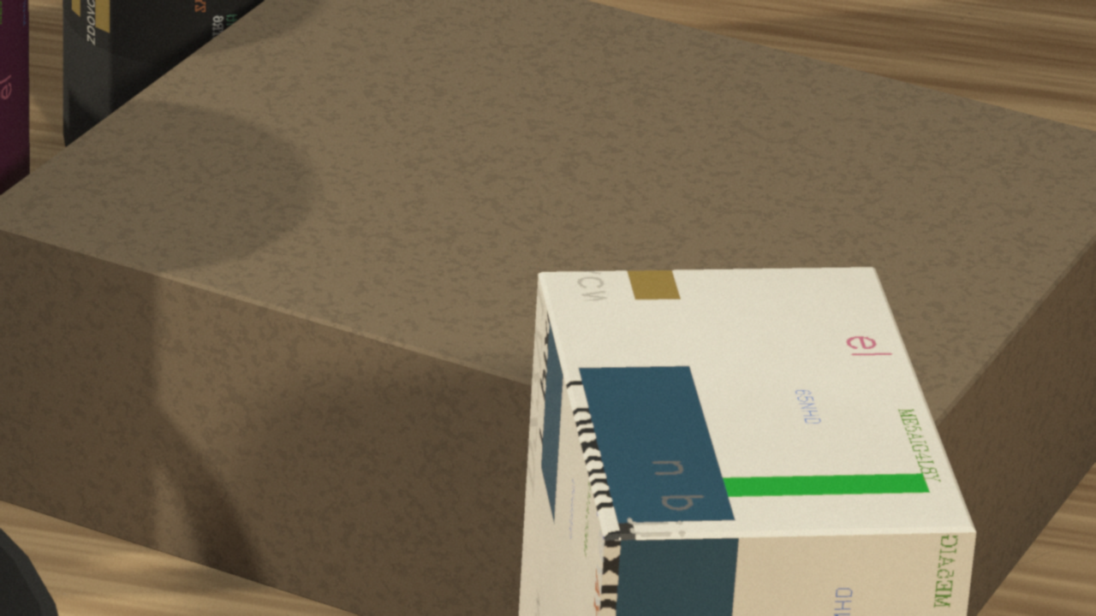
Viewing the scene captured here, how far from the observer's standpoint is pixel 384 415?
3.330 feet

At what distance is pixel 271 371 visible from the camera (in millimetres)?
1025

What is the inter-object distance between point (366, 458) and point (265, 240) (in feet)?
0.195

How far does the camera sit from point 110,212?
1052 mm

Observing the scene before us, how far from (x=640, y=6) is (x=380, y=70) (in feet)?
0.761

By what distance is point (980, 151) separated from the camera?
1103 mm

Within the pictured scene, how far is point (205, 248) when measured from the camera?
103.9 cm

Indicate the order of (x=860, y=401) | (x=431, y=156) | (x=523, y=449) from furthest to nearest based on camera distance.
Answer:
(x=431, y=156) > (x=523, y=449) > (x=860, y=401)

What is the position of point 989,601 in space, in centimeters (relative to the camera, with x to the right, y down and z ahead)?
(10.5, 7.0, 106.5)

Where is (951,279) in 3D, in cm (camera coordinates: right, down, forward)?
(9.5, -0.7, 104.4)

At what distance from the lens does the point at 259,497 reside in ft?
3.420

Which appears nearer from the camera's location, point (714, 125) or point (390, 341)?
point (390, 341)

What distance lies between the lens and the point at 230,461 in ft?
3.418

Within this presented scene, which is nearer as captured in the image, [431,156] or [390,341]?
[390,341]

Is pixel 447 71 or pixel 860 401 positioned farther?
pixel 447 71

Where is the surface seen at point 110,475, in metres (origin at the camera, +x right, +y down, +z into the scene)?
(-0.104, 0.040, 1.061)

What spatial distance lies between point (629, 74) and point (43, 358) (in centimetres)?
17.4

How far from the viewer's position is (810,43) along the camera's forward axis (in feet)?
4.354

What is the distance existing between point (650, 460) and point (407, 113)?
1.039 ft

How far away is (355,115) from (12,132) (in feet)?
0.326

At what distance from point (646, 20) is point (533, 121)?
67 mm

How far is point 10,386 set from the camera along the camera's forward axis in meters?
1.063

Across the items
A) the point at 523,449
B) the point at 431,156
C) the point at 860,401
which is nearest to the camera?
the point at 860,401
